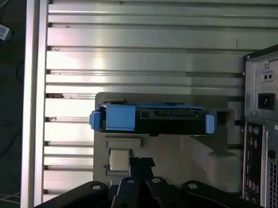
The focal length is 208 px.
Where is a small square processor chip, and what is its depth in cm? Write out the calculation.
Pixel: (119, 159)
Opposite edges: (118, 171), (120, 149)
Span in the image = √((120 − 118)² + (171 − 149)²) = 22 px
Actual span ≈ 3.3 cm
Distance from the camera = focal length × actual span ÷ span in the image = 208 × 3.3 ÷ 22 = 31.2 cm
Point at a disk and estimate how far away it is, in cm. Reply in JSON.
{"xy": [150, 118], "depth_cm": 19.0}
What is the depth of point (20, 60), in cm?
118.0
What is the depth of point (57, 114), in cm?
34.5
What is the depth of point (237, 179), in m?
0.20
